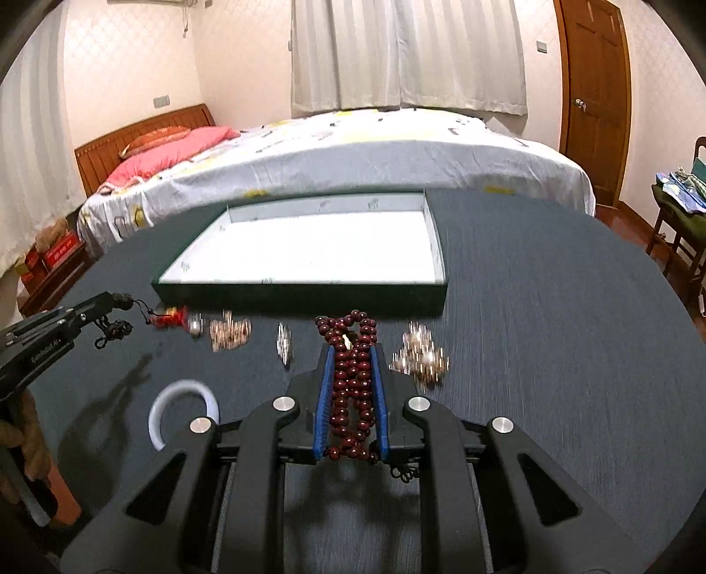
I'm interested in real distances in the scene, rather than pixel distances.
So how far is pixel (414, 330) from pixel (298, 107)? 2060 mm
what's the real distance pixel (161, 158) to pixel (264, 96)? 1135 mm
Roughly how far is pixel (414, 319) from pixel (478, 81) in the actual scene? 1910 mm
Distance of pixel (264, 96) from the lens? 1694 mm
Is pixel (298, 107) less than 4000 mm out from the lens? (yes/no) yes
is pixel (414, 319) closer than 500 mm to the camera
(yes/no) yes
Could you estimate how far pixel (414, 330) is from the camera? 198 mm
